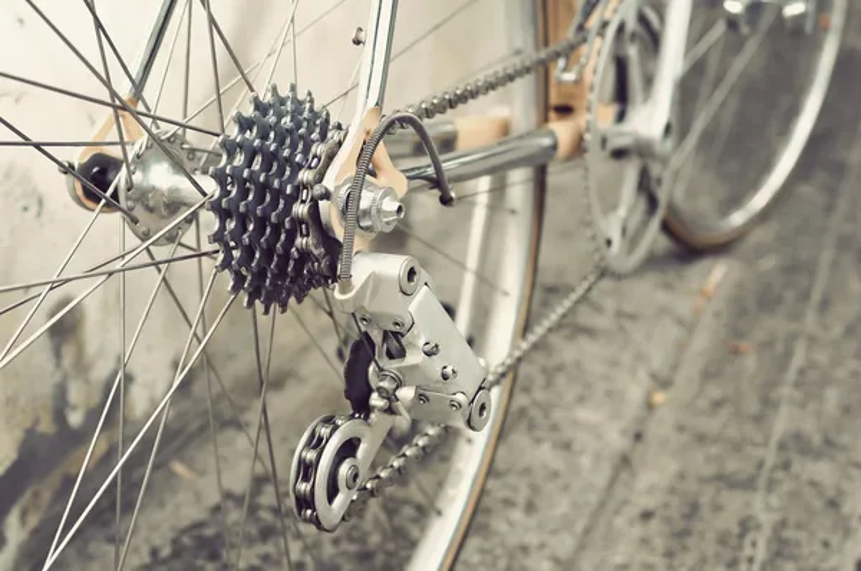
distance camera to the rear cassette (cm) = 53.6
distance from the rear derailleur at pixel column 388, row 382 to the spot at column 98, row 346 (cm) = 24.4
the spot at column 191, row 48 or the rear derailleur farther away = spot at column 191, row 48
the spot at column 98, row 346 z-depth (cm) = 73.5
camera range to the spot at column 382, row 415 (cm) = 58.4
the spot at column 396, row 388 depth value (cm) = 56.6
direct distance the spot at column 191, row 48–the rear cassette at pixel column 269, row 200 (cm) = 22.2
